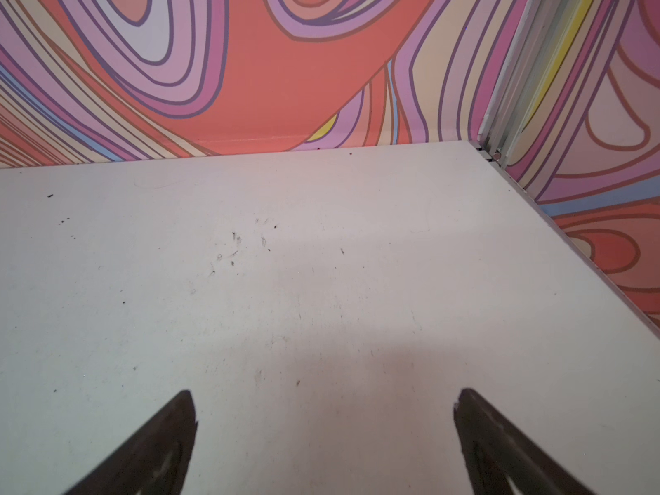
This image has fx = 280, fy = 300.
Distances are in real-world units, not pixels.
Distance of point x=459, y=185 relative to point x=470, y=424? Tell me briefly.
About 28.6 centimetres apart.
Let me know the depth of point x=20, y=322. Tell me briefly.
Looks like 19.6 centimetres.
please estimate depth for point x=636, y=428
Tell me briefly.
16.7 centimetres from the camera.
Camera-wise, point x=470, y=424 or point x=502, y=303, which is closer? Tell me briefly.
It's point x=470, y=424.
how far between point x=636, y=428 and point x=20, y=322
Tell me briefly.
Looks like 40.9 centimetres.
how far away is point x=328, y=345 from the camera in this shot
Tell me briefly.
About 19.2 centimetres.
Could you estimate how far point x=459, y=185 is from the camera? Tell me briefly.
I'd estimate 32.7 centimetres.
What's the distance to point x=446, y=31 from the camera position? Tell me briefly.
Maybe 34.5 centimetres.
